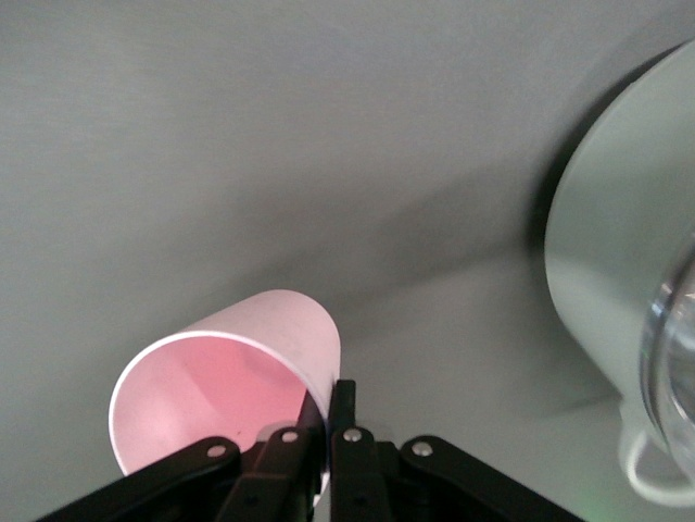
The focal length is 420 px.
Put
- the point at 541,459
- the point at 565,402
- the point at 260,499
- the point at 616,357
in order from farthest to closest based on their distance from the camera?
the point at 541,459 → the point at 565,402 → the point at 616,357 → the point at 260,499

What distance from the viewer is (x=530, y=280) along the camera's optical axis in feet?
1.036

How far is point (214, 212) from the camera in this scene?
0.971ft

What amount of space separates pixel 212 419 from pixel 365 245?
0.529ft

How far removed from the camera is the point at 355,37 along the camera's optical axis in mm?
247

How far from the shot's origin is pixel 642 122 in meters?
0.211

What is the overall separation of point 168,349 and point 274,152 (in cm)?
15.3

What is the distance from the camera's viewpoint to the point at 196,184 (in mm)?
287

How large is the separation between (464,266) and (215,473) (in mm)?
244

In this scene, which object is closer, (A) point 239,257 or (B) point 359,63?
(B) point 359,63

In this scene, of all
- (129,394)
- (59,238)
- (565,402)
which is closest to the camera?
(129,394)

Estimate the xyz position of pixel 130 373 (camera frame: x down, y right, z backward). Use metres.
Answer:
(0.039, -0.077, -0.147)

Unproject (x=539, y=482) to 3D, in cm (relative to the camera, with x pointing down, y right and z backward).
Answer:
(22.0, 18.9, -41.7)

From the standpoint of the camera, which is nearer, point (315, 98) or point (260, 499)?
point (260, 499)

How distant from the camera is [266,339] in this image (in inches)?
5.63

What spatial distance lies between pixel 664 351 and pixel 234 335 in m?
0.188

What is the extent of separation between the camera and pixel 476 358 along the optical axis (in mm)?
349

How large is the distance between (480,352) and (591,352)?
95 millimetres

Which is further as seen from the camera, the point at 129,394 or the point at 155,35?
the point at 155,35

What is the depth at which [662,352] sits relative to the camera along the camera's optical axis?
0.620ft

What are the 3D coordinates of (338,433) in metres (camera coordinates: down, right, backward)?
(0.049, -0.004, -0.121)

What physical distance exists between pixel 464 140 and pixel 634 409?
185 millimetres

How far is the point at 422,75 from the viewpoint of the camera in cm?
25.5
